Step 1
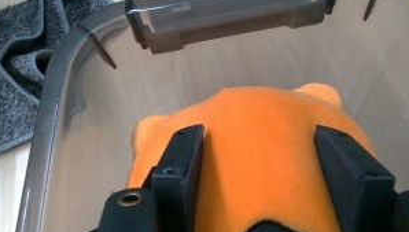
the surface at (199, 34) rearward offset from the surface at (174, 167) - 0.079 m
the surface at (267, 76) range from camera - 0.264 m
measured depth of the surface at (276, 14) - 0.148 m
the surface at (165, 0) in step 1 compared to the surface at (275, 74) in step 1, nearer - the surface at (165, 0) in step 1
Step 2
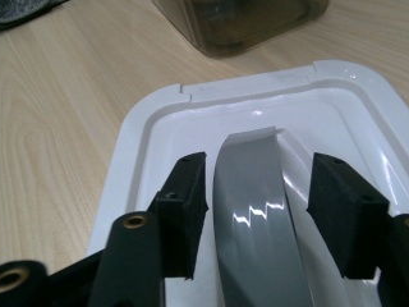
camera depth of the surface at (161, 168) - 0.168 m
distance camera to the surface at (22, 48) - 0.308 m
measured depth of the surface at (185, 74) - 0.222 m
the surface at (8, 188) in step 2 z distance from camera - 0.184 m
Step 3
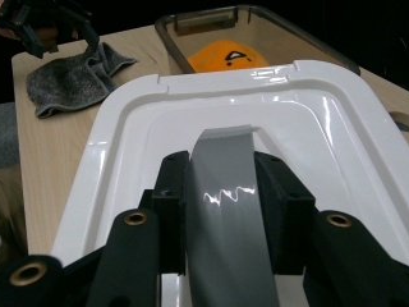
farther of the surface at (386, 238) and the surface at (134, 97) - the surface at (134, 97)
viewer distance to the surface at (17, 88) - 0.490 m
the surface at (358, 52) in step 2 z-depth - 0.197 m
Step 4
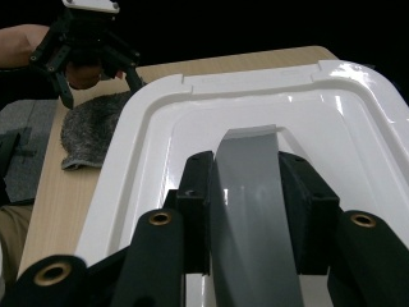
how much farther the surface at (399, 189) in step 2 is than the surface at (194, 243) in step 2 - 0.049 m
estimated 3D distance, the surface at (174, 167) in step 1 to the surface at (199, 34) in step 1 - 0.096 m
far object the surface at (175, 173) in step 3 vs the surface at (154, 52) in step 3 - the surface at (154, 52) in step 3
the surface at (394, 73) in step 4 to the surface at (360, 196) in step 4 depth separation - 1.380 m
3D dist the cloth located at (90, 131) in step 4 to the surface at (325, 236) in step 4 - 0.406 m
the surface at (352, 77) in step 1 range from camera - 0.249 m
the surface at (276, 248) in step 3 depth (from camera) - 0.075 m
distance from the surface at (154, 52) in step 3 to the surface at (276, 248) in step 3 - 0.587 m
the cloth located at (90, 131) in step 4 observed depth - 0.420 m
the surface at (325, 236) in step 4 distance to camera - 0.070 m
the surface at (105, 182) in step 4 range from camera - 0.135 m
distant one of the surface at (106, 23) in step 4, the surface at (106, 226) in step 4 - the surface at (106, 23) in step 4
